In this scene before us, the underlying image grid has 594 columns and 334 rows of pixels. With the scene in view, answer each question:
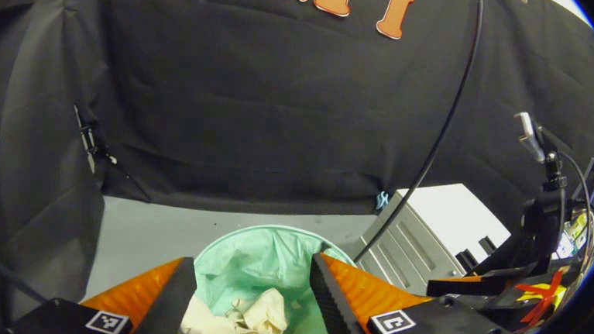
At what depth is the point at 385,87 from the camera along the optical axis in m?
0.814

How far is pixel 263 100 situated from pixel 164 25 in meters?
0.395

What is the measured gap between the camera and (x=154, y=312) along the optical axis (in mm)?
73

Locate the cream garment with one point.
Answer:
(237,330)

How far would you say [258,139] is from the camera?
0.811 meters

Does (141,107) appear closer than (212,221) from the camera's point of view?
Yes

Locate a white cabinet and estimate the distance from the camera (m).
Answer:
[416,241], 0.590 m

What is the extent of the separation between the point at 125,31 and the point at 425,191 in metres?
1.040

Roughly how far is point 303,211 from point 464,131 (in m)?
0.872

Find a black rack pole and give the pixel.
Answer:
(451,111)

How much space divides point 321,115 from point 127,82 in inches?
25.10

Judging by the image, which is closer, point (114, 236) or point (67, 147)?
point (67, 147)

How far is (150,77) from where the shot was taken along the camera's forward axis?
58.1 centimetres

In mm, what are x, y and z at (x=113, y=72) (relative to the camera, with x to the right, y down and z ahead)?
(-533, -318, 534)

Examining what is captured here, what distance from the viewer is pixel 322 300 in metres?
0.114

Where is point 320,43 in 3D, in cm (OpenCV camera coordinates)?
(8.4, -41.5, 65.5)

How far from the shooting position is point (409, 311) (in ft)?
0.239

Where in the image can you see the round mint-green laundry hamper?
[261, 256]

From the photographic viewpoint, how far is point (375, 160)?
1.021 metres

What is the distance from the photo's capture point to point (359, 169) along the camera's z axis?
1.027 metres
